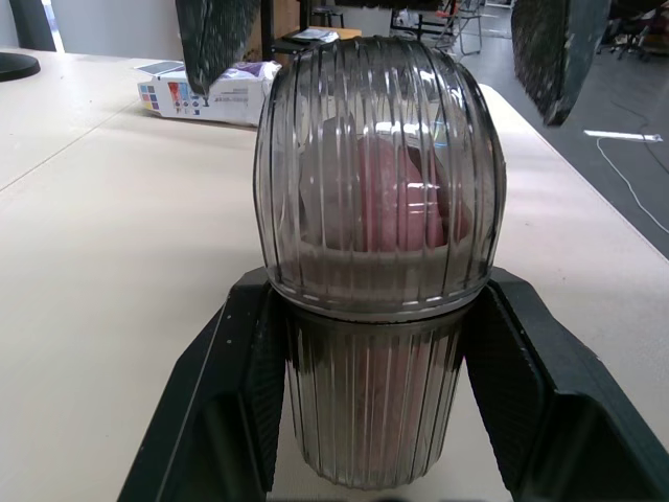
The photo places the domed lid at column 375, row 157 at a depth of 6.3 cm.
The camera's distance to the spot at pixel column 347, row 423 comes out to 8.3 cm.
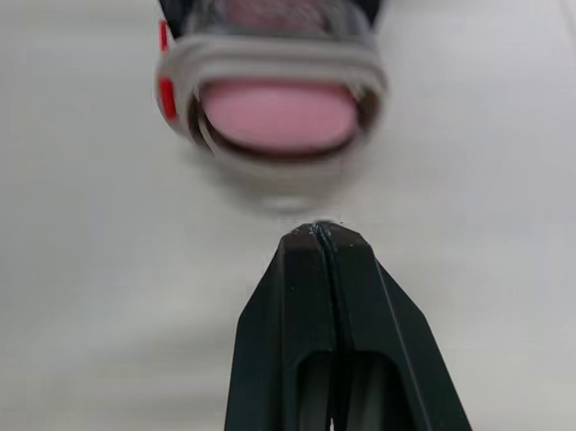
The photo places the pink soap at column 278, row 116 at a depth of 11.6 cm.
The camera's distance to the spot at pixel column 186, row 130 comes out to 12.8 cm.
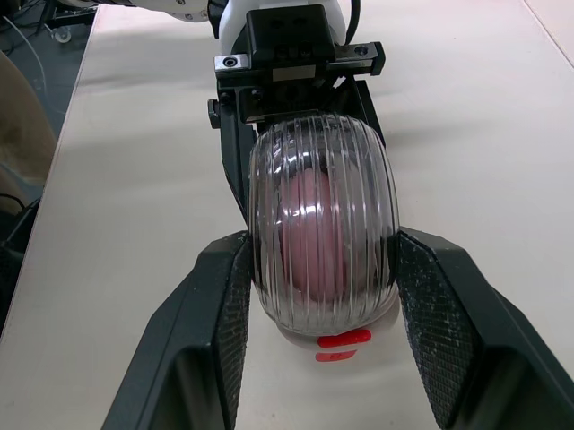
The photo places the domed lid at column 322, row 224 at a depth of 9.4 cm.
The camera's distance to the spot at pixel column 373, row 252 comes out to 9.6 cm.
